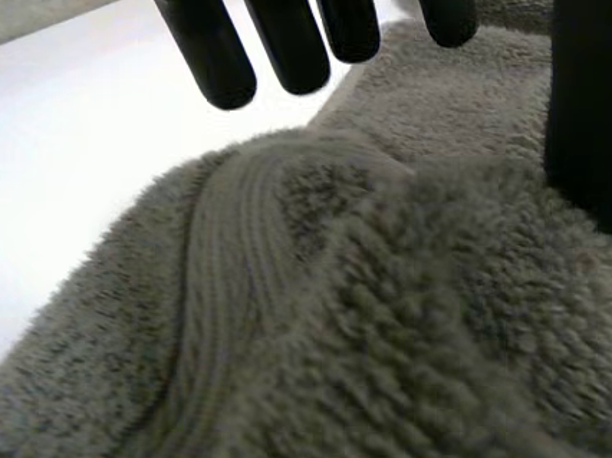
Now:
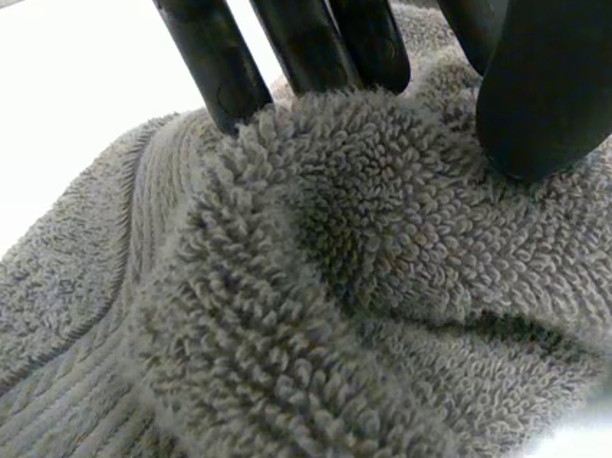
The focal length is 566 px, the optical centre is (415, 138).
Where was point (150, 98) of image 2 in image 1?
[184, 128]
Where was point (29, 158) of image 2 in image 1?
[56, 196]
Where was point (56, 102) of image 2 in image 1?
[83, 134]
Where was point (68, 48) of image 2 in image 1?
[94, 75]
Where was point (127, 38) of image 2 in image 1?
[155, 64]
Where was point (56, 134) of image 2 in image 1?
[85, 169]
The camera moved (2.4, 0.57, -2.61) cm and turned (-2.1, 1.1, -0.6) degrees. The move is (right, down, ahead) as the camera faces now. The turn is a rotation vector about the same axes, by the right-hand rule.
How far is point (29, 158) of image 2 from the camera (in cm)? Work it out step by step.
In image 1: (56, 196)
Lens distortion: small
With the camera's turn undone = (56, 196) rotated by (2.1, -1.1, 0.6) degrees = (41, 172)
Parallax in y = 172 − 158 = 14 px
Pixels from centre = 172 − 138 = 34 px
Depth = (focal length × move down − pixels from centre × move ahead) / parallax = (566 × 0.57 − 34 × (-2.61)) / 14 = (322.62 − (-88.74)) / 14 = 411.36 / 14 = 29.4 cm
